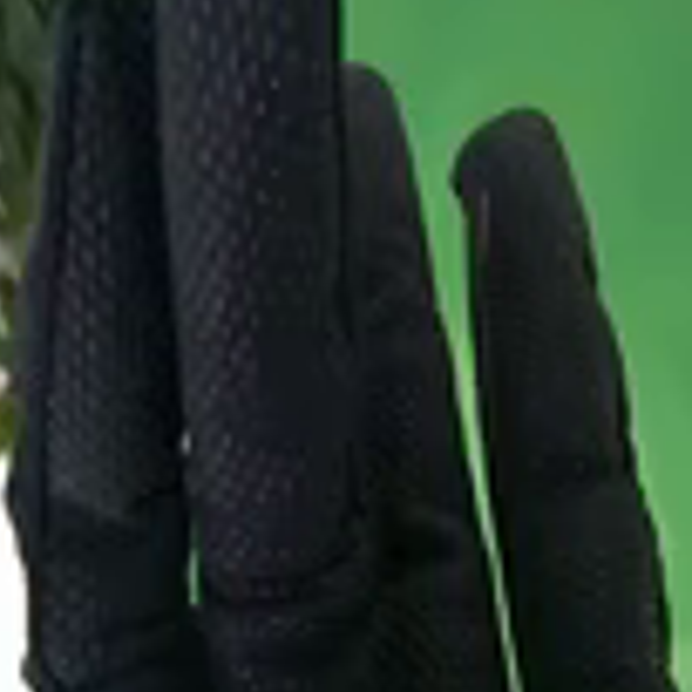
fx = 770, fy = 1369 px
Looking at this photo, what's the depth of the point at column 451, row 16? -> 113.6 centimetres
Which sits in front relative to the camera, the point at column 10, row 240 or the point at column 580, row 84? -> the point at column 580, row 84
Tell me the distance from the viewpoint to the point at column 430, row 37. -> 114.4 centimetres
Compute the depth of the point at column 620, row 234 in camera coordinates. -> 106.9 centimetres
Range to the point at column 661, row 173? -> 105.2 centimetres
